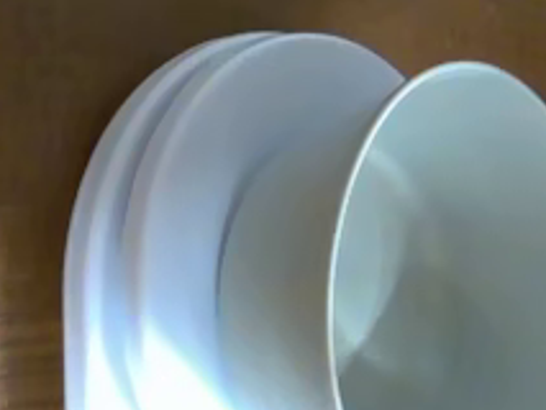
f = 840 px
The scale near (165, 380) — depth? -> approx. 204 mm
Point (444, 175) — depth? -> approx. 259 mm
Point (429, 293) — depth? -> approx. 270 mm
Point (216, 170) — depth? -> approx. 214 mm
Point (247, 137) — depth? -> approx. 221 mm
